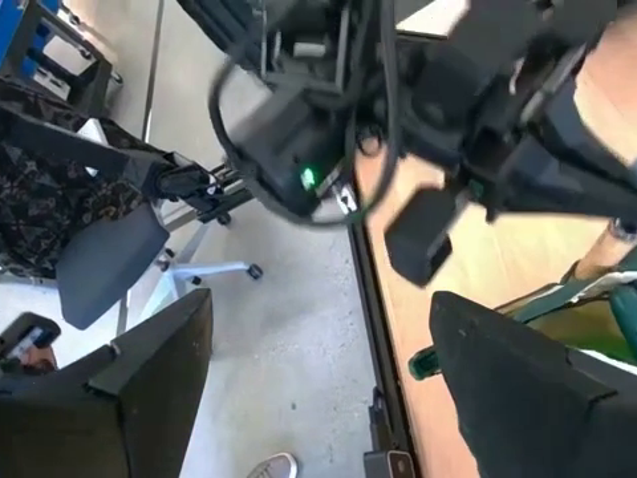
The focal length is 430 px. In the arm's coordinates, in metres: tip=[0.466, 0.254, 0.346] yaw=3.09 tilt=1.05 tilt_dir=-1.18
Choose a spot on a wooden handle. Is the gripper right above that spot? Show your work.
Wooden handle: at (616, 240)
Going straight down, the gripper lands at: (560, 437)
Error right in the image ~ 0.077 m
Error up in the image ~ 0.082 m
Image right, in the arm's axes = (cos(yaw), sin(yaw)) = (cos(3.09), sin(3.09)) = (-0.999, 0.052)
Image up, in the arm's axes = (-sin(yaw), cos(yaw)) = (-0.052, -0.999)
Move = error right * image right + error up * image up = 0.077 * (-0.999, 0.052) + 0.082 * (-0.052, -0.999) = (-0.081, -0.078) m
New position = tip + move = (0.466, 0.254) + (-0.081, -0.078) = (0.385, 0.176) m
Length of the move = sqrt((-0.081)**2 + (-0.078)**2) = 0.112 m
Lined up (within 0.02 m)? 0.112 >= 0.02, so no
